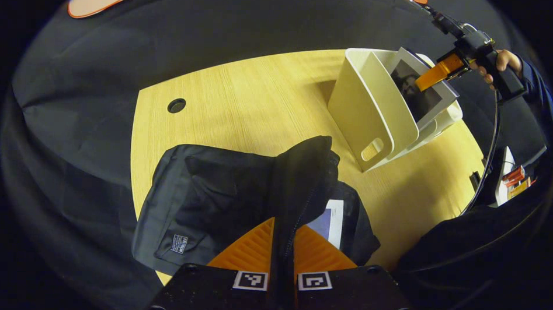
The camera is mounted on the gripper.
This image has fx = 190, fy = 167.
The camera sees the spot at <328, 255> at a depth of 0.080 meters.
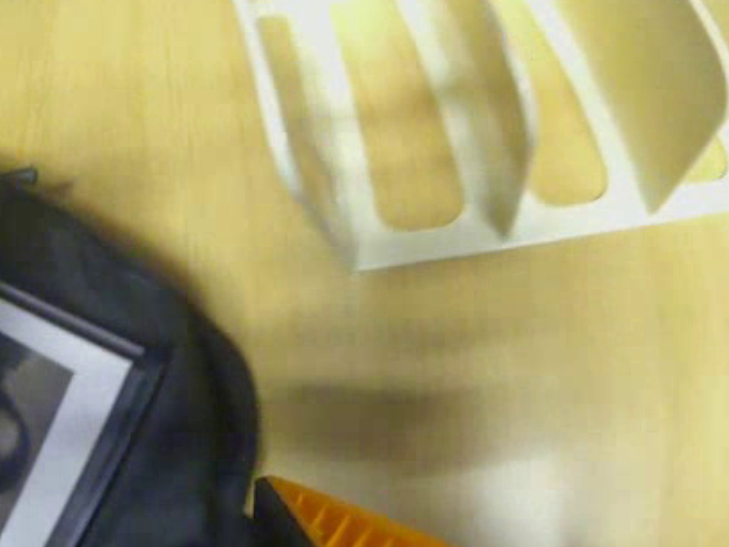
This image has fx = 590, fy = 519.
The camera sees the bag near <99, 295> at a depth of 0.287 meters.
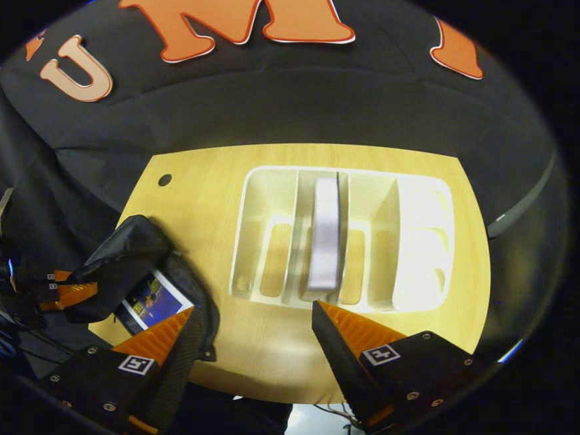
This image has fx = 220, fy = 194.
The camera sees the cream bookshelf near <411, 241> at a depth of 0.289 meters.
